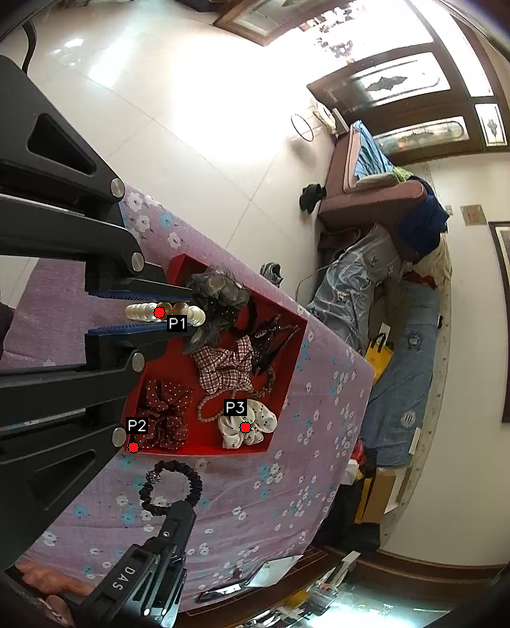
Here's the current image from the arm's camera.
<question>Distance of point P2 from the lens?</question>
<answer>approximately 0.221 m</answer>
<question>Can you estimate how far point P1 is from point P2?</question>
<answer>approximately 0.202 m</answer>
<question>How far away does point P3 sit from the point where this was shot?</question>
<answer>approximately 0.336 m</answer>
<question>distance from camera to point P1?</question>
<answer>approximately 0.120 m</answer>
